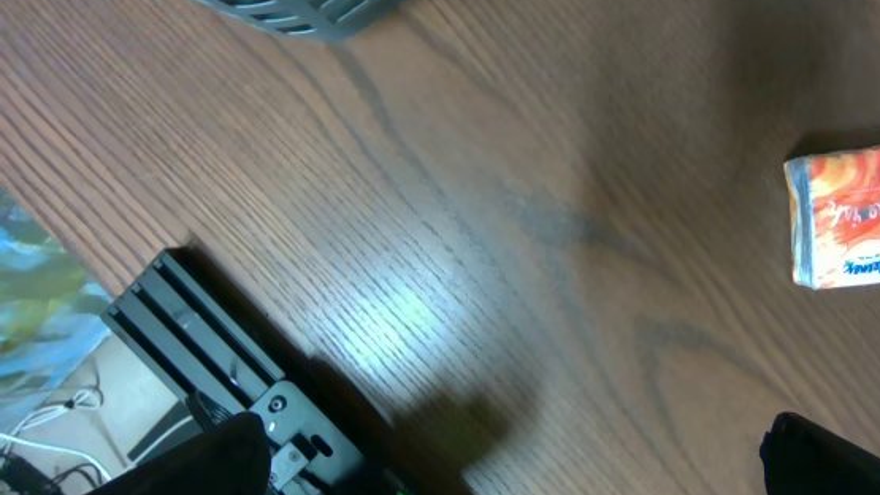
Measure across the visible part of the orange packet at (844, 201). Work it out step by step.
Physical size ≈ 7.1 cm
Edge pixels: (840, 152), (852, 285)
Size in pixels = √((852 - 840)² + (285 - 152)²) = 134 px
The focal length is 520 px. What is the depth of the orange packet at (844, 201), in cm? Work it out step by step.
Depth = focal length × physical size / size in pixels = 520 × 7.1 / 134 = 27.6 cm
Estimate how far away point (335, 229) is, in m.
0.318
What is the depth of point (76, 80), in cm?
31.9
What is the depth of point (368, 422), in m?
0.326
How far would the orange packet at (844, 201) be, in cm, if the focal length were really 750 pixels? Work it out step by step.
Depth = focal length × physical size / size in pixels = 750 × 7.1 / 134 = 39.7 cm
